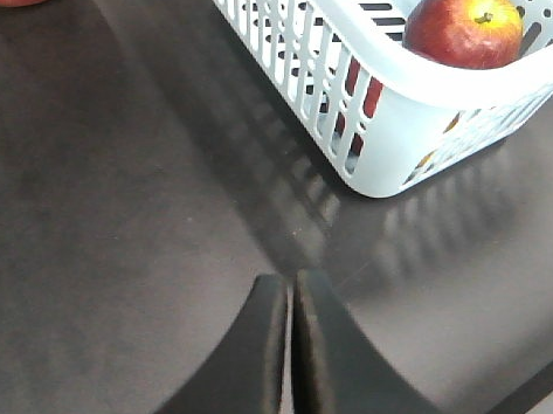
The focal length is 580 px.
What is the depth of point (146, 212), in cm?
34.3
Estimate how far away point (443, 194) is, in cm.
37.8
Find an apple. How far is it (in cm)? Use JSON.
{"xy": [463, 26], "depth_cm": 35.4}
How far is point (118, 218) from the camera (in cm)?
33.9
